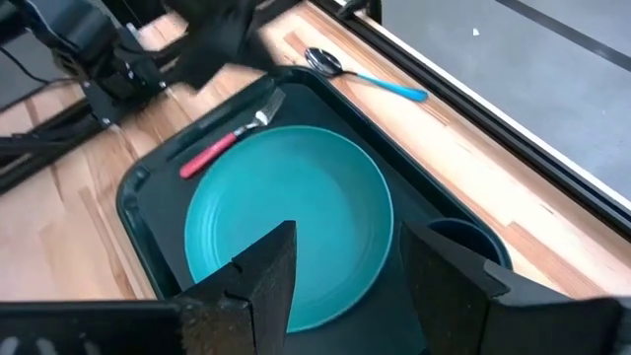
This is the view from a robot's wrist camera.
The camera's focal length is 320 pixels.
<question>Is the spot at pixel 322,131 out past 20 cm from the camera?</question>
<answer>yep</answer>
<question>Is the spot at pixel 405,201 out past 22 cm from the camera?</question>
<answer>yep</answer>
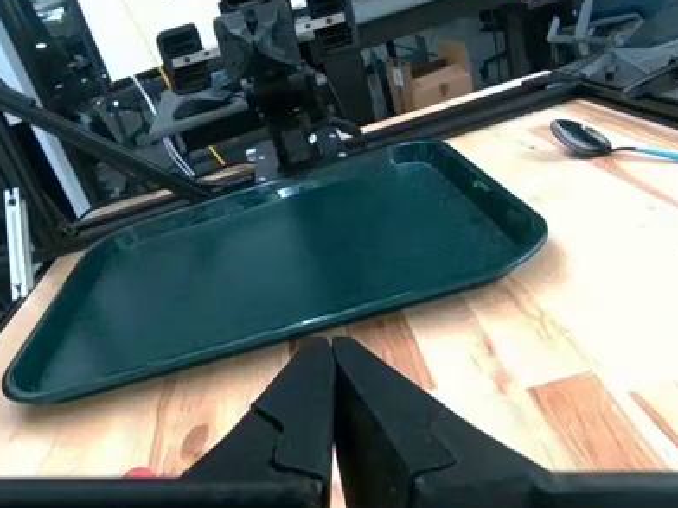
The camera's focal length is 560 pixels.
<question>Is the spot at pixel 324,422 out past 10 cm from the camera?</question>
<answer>nope</answer>
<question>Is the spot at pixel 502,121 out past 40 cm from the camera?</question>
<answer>yep</answer>
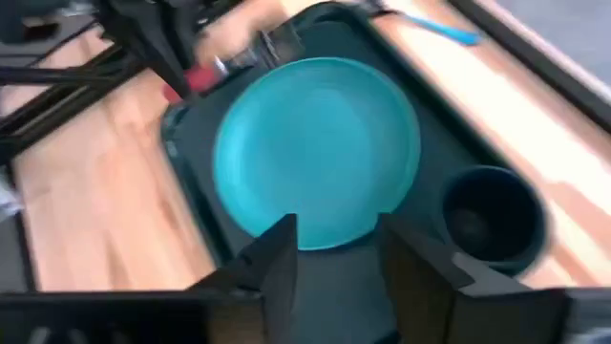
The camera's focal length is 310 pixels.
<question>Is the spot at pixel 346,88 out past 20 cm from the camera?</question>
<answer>yep</answer>
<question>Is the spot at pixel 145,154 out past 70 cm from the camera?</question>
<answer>nope</answer>
